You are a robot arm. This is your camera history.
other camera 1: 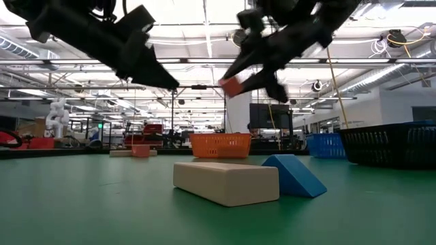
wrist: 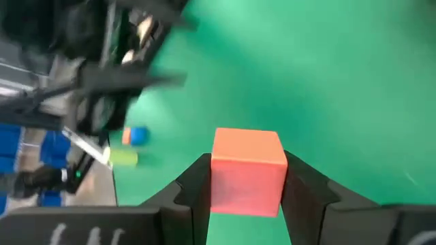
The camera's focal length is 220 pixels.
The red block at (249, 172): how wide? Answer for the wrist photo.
0.029 metres.
